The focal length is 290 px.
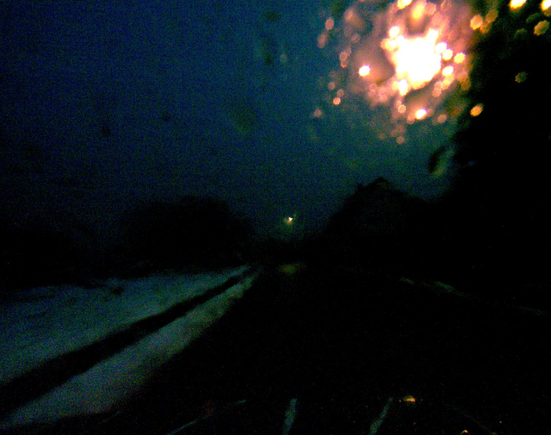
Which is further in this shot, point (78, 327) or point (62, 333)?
point (78, 327)

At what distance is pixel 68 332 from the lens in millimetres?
5662

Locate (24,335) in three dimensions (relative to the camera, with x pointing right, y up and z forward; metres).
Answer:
(-5.52, -2.58, 6.14)

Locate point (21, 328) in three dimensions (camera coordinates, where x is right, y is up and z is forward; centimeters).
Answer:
(-647, -281, 715)

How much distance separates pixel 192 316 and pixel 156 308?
1452 mm

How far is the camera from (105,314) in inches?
294

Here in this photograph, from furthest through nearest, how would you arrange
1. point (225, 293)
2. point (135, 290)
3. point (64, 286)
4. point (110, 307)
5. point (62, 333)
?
point (64, 286), point (135, 290), point (225, 293), point (110, 307), point (62, 333)

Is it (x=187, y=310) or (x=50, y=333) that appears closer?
(x=50, y=333)

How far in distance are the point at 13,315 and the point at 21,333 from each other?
596 centimetres

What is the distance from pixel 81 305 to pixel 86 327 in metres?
6.00

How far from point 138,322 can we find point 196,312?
5.12ft

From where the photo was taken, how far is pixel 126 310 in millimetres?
7800

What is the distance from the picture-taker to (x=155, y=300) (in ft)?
30.0

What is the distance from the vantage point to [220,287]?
42.6 ft

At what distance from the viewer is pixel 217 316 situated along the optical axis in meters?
6.94

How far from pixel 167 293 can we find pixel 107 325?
16.6ft

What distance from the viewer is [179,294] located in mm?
10210

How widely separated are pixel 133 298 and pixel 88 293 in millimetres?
9802

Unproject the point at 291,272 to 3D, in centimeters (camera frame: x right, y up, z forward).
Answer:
(72, -469, 2328)

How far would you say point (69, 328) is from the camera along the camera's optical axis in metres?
6.32

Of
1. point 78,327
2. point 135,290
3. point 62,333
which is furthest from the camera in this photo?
point 135,290

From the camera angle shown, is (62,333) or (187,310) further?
(187,310)

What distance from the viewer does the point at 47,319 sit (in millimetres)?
8020
